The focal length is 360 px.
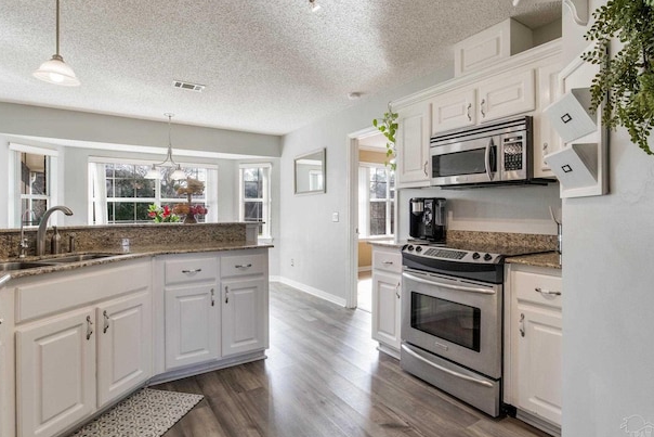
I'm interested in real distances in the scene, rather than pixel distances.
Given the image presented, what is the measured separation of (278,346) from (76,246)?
174 centimetres

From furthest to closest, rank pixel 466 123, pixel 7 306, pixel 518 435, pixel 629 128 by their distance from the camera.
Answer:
1. pixel 466 123
2. pixel 518 435
3. pixel 7 306
4. pixel 629 128

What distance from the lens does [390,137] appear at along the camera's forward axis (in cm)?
325

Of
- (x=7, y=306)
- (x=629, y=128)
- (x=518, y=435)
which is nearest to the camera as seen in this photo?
(x=629, y=128)

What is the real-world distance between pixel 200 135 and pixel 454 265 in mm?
4543

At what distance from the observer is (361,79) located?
11.7 ft

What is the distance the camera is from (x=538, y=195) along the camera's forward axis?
7.98 ft

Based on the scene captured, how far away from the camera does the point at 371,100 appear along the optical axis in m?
4.06

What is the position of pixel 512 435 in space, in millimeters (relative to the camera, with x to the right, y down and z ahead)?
(983, 1145, 1869)

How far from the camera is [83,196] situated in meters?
5.50

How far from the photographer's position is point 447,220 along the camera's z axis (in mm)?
3073

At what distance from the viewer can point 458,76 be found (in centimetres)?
275

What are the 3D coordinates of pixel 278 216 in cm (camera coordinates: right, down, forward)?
(-82, -4, 620)

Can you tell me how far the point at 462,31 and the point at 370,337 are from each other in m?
2.66

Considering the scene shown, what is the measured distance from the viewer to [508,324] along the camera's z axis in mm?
2009

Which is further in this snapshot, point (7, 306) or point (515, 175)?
point (515, 175)

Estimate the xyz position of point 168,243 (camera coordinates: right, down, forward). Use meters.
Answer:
(-1.31, 0.21, 3.00)

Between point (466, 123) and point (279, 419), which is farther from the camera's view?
point (466, 123)

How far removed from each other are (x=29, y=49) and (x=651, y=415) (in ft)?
13.9

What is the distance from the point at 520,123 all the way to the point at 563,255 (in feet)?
4.43

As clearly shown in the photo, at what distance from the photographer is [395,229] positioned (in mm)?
3585

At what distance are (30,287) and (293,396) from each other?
155 cm

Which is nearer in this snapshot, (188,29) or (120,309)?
(120,309)
